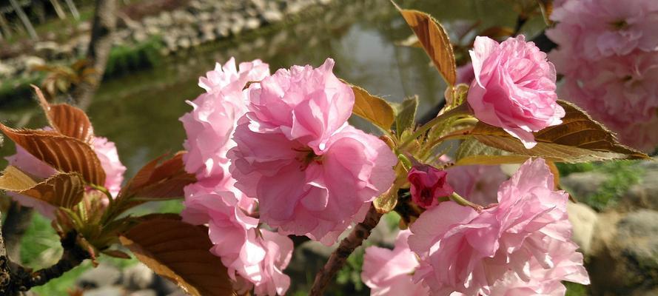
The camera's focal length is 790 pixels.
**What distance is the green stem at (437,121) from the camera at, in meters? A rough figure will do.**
About 0.26 m.

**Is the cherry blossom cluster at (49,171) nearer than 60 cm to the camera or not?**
Yes.

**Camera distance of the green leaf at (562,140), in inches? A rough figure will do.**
About 10 in.

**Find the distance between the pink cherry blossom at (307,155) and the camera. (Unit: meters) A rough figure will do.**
About 0.23 m.

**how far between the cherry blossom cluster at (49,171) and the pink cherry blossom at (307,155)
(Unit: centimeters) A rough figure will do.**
About 13 cm.

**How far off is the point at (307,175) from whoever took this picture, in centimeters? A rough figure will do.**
About 23 cm.

